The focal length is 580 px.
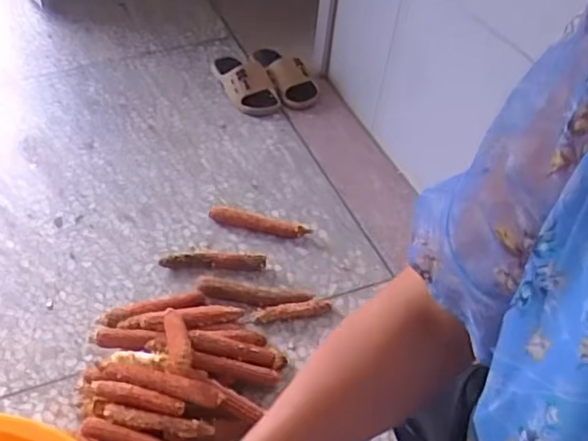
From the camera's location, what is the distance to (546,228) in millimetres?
249

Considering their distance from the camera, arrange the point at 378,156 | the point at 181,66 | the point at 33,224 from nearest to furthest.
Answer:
the point at 33,224 → the point at 378,156 → the point at 181,66

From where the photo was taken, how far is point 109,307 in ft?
3.473

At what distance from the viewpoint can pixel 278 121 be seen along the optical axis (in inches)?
58.95

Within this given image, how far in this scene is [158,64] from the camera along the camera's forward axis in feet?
5.519

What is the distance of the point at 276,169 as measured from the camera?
136.5 cm

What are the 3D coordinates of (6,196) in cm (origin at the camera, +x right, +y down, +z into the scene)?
(-66.1, -5.7, 126.2)

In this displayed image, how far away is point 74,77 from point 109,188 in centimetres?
50.5

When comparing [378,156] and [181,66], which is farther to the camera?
[181,66]

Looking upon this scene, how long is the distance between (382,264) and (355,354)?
2.654 ft

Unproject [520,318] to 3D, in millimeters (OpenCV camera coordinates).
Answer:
(97, 43, 267)

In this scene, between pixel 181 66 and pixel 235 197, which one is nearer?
pixel 235 197

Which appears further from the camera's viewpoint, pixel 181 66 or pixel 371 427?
pixel 181 66

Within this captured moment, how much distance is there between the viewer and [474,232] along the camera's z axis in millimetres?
312

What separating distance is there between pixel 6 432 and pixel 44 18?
5.411 ft

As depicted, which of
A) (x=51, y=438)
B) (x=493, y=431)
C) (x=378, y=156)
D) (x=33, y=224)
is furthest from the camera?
(x=378, y=156)

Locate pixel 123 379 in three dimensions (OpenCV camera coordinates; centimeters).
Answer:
(-26.7, 24.8, 86.7)

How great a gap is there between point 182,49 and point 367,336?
1.524 metres

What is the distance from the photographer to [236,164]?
1.367 m

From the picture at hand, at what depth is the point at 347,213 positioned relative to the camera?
1.273 m

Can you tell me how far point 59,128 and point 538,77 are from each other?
140.0cm

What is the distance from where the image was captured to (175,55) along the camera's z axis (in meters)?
1.718

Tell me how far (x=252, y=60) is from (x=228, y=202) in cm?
49.2
